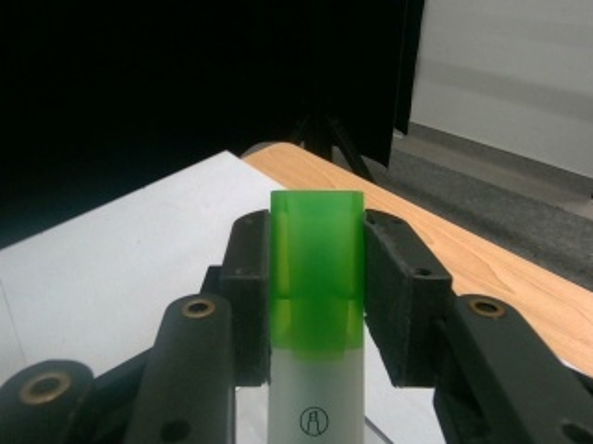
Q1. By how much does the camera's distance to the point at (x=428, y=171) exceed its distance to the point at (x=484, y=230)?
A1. approx. 30cm

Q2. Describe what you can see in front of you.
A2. My black gripper is holding an upright object with a translucent green top and a white lower part. Behind it are a white surface and a light wood-coloured surface. The background has a large black area, a grey floor and a pale wall.

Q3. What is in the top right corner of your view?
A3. A pale wall

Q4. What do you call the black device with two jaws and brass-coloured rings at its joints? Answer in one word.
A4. Gripper

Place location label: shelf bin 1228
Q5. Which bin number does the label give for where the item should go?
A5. Bin 1228

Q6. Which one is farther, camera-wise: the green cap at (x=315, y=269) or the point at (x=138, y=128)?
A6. the point at (x=138, y=128)

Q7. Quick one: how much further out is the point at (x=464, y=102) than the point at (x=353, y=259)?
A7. approx. 151cm

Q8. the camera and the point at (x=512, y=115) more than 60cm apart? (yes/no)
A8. yes

